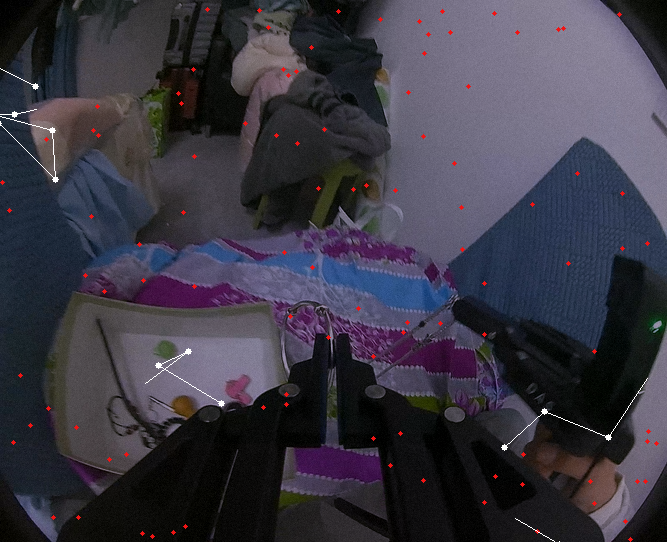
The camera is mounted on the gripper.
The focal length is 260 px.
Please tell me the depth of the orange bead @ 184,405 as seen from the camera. Roughly 23.5 cm from the viewpoint.
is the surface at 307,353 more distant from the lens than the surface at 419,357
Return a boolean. False
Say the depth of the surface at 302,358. Roughly 33.2 cm from the viewpoint.
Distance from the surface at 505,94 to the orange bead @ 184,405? About 84.7 cm apart.
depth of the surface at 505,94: 39.0 cm.
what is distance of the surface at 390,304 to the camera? Maybe 45.8 cm.
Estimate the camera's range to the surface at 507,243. Depth: 43.4 cm.
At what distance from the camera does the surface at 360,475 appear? 26.6 cm from the camera.
